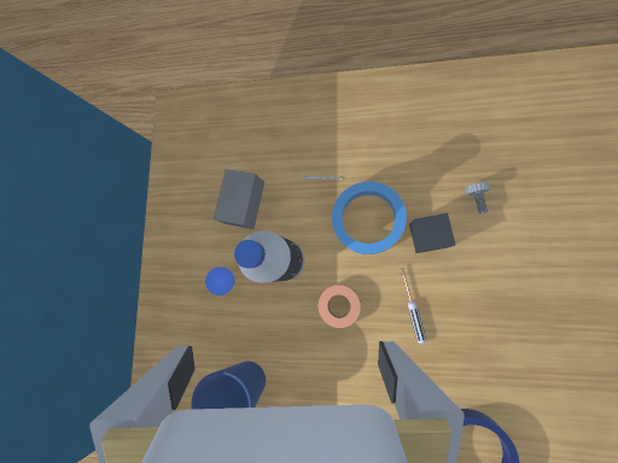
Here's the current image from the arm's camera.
Question: How far apart, point to point, are the block at x=239, y=199 and the screwdriver at x=414, y=316 in cm?
Answer: Looks like 29.6 centimetres.

Question: Please report the distance between the lens and the screwdriver at x=414, y=316. Report lengths in cm.
Answer: It's 41.9 centimetres away.

Question: how far is the ball at x=220, y=281 from the cube at x=432, y=233 in real life
Report lengths in cm.
Answer: About 30.0 centimetres.

Question: How far from the camera would you say the bottle at x=269, y=257 is in cm?
Answer: Around 34.3 centimetres.

Question: Camera distance of the cup at x=229, y=388 in cm?
Answer: I'd estimate 44.9 centimetres.

Question: The block at x=239, y=199 is how far from the camera in cm?
Answer: The block at x=239, y=199 sits about 45.2 centimetres away.

Question: What's the distance from my viewpoint to the spot at pixel x=583, y=252 in cm?
Answer: 40.4 centimetres, roughly.

